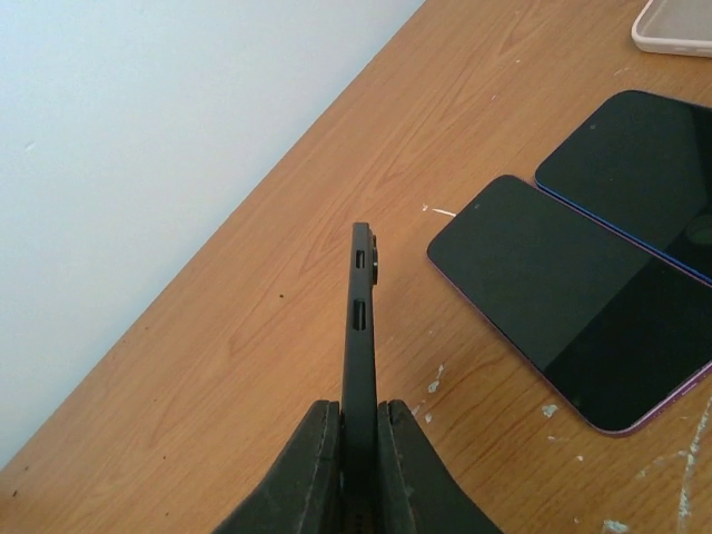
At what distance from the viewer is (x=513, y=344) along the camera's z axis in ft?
0.673

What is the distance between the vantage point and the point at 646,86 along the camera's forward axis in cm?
24.2

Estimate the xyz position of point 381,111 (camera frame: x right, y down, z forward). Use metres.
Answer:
(0.028, -0.151, 0.419)

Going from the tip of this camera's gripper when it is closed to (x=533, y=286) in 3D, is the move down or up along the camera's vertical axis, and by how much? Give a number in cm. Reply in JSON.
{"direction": "up", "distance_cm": 2.6}

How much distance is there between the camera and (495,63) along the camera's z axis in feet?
1.125

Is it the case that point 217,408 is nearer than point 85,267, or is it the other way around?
point 217,408

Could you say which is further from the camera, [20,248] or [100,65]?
[20,248]

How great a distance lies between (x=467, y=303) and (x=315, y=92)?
35.5 centimetres

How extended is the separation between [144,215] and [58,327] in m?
0.173

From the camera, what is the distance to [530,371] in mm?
201

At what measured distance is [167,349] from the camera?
1.452 feet

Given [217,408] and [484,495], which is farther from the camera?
[217,408]

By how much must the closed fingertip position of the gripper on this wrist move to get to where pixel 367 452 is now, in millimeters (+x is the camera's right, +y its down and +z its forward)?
(2, 1, -11)

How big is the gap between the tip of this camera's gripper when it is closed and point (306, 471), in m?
0.034

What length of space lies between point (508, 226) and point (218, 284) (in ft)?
1.008

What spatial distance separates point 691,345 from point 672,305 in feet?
0.057

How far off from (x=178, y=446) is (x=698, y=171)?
37.7 centimetres

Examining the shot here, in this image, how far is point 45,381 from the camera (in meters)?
0.533

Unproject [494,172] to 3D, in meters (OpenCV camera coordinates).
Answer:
(0.092, -0.062, 0.282)

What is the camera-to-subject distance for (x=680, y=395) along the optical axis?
158 millimetres

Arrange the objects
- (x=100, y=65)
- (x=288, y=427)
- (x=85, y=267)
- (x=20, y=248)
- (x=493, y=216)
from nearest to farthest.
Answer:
1. (x=493, y=216)
2. (x=288, y=427)
3. (x=100, y=65)
4. (x=20, y=248)
5. (x=85, y=267)

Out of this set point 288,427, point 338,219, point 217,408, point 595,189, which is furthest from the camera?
point 338,219

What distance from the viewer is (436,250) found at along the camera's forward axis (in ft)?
0.866

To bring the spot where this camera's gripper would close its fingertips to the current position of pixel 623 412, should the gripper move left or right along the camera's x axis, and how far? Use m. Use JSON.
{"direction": "right", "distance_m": 0.101}

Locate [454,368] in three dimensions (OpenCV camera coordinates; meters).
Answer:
(0.053, 0.052, 0.227)

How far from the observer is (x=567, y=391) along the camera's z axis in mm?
179

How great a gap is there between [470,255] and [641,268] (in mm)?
85
